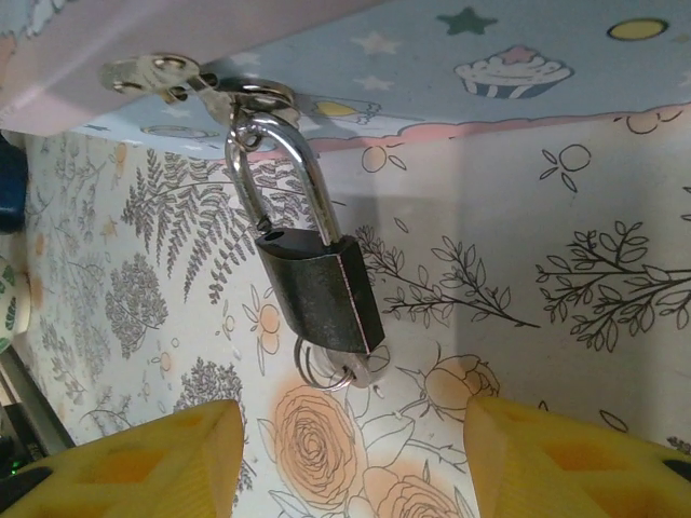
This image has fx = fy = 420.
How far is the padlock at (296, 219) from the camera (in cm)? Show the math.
True size ~ 5.7 cm
Edge pixels: (254, 114), (350, 352)
Apparent size = sqrt((350 - 254)**2 + (352 - 114)**2) = 257 px
Distance from the camera = focal length * true size / apparent size = 420 * 5.7 / 257 = 9.3 cm
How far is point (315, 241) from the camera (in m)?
0.096
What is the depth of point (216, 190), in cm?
17.2
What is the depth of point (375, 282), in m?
0.119
